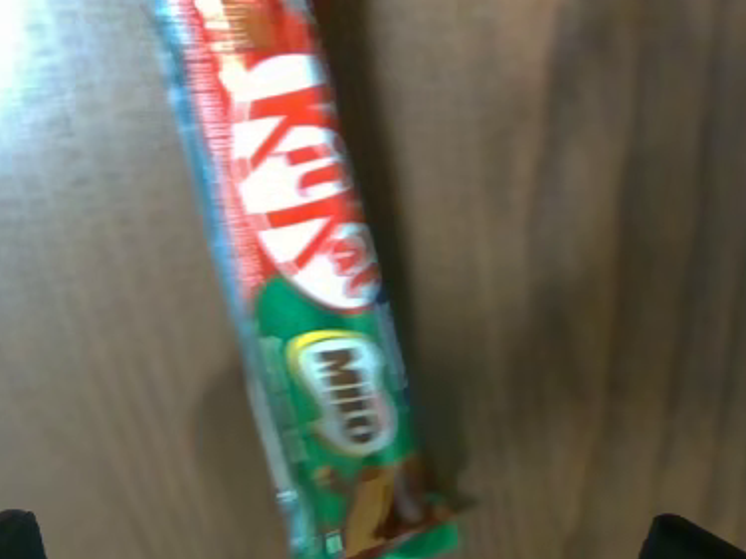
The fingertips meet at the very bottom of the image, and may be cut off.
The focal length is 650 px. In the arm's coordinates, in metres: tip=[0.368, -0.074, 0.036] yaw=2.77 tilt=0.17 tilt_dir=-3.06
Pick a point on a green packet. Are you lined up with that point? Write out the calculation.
Green packet: at (363, 510)
Going straight down, the gripper lands at: (311, 456)
Error right in the picture: about 0.010 m
Error up in the picture: about -0.012 m
Picture right, in the arm's axes = (cos(yaw), sin(yaw)) = (cos(2.77), sin(2.77)) = (-0.932, 0.363)
Picture up, in the arm's axes = (-sin(yaw), cos(yaw)) = (-0.363, -0.932)
Move = error right * picture right + error up * picture up = 0.010 * (-0.932, 0.363) + (-0.012) * (-0.363, -0.932) = (-0.005, 0.015) m
Target = tip + move = (0.368, -0.074) + (-0.005, 0.015) = (0.363, -0.059) m
Length of the move = sqrt((-0.005)^2 + 0.015^2) = 0.016 m
Lined up (within 0.02 m)? 0.016 < 0.02, so yes
